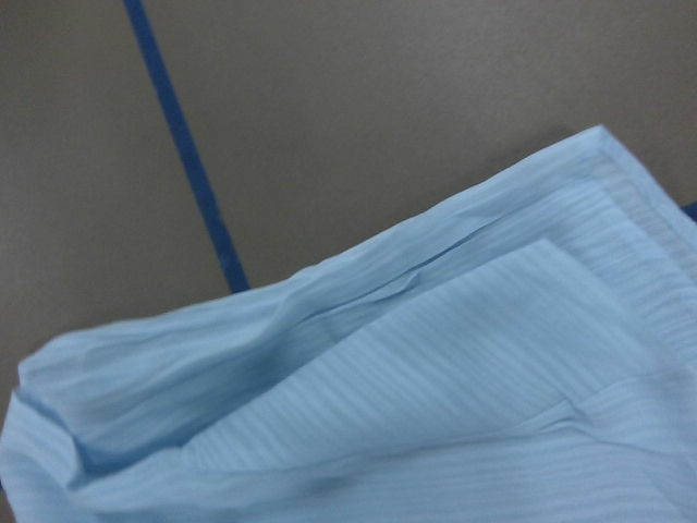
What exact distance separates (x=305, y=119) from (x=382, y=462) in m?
0.161

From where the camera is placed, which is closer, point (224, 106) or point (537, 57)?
point (537, 57)

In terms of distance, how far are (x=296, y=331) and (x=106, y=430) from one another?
0.100 metres

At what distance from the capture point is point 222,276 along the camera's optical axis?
245mm

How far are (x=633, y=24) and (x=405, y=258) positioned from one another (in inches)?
5.56

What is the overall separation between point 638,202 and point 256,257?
0.169 m

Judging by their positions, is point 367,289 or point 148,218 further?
point 148,218

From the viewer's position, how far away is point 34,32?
28.3 centimetres

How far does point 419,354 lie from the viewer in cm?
21.3

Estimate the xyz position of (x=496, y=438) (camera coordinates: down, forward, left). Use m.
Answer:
(0.074, 0.209, -0.061)

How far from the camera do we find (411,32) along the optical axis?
23.8 cm

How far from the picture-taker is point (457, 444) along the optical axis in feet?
0.692

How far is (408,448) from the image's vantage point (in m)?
0.213

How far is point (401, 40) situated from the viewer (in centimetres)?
23.8

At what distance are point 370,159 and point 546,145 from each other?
7.8 cm

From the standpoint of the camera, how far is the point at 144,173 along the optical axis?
26.0 centimetres

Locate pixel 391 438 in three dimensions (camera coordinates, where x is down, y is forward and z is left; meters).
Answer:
(0.075, 0.211, -0.017)

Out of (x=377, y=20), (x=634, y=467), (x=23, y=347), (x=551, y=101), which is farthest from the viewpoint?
(x=23, y=347)

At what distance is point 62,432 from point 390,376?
0.512 ft

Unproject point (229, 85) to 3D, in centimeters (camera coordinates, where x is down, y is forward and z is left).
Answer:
(-8.8, 25.5, 6.1)

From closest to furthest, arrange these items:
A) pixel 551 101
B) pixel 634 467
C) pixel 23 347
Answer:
pixel 634 467 → pixel 551 101 → pixel 23 347

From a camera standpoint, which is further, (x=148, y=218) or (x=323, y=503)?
(x=148, y=218)

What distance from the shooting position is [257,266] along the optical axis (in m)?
0.242
